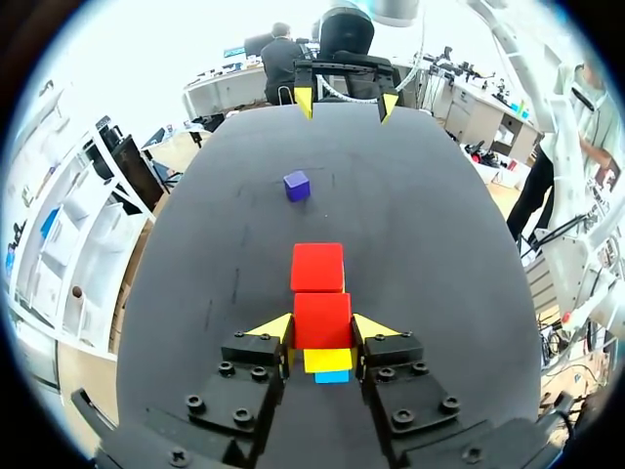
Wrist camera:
(1) width of the purple cube at (296, 181), in centimeters?
Solution: 3.6 centimetres
(2) Who's closer to the camera, the red cube at (322, 315) or the purple cube at (296, 181)?
Solution: The red cube
